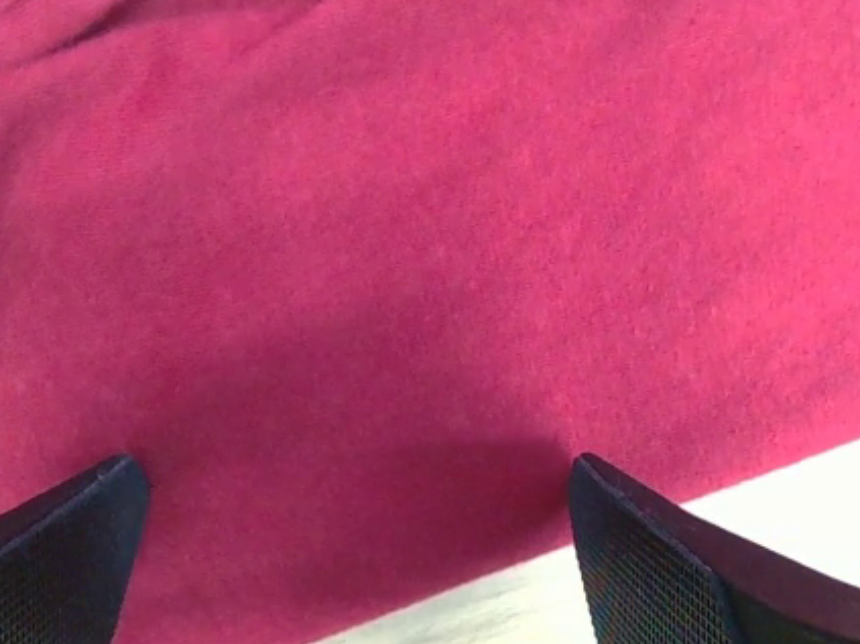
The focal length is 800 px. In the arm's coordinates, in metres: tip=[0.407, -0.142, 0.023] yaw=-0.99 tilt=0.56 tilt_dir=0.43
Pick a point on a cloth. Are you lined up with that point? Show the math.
Cloth: at (352, 200)
Where the gripper would land: (348, 463)
Gap right in the picture ~ 0.001 m
Gap up in the picture ~ 0.049 m
Picture right, in the arm's axes = (cos(yaw), sin(yaw)) = (cos(-0.99), sin(-0.99)) = (0.549, -0.836)
Picture up, in the arm's axes = (-sin(yaw), cos(yaw)) = (0.836, 0.549)
Move = gap right * picture right + gap up * picture up = 0.001 * (0.549, -0.836) + 0.049 * (0.836, 0.549) = (0.042, 0.026) m
New position = tip + move = (0.407, -0.142) + (0.042, 0.026) = (0.449, -0.116) m
Distance to move = sqrt(0.042**2 + 0.026**2) = 0.049 m
Lined up (within 0.02 m)? 0.049 >= 0.02, so no
